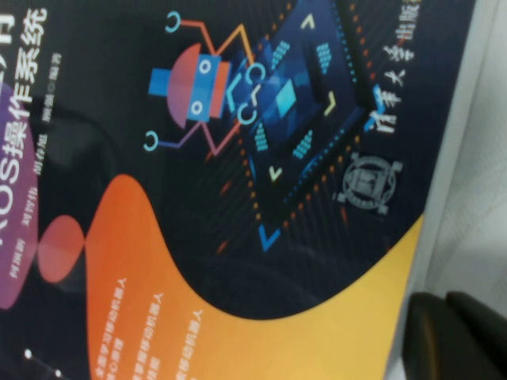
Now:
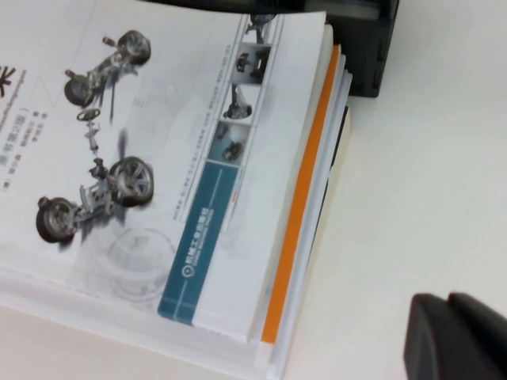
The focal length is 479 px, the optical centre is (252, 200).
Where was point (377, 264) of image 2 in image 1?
out of view
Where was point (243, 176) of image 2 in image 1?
out of view
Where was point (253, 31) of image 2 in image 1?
out of view
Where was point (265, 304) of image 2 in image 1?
out of view
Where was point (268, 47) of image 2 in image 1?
out of view
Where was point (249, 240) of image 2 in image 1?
out of view
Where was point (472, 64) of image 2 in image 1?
out of view
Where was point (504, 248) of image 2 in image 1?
out of view
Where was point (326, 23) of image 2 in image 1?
out of view
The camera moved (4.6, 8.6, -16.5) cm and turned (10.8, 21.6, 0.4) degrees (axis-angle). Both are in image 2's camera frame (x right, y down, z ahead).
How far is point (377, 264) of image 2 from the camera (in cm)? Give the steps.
Match in image 1: out of view, so can't triangulate
Depth ≈ 34.3 cm
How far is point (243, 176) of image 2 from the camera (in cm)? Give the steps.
Match in image 1: out of view, so can't triangulate
Depth ≈ 27.8 cm
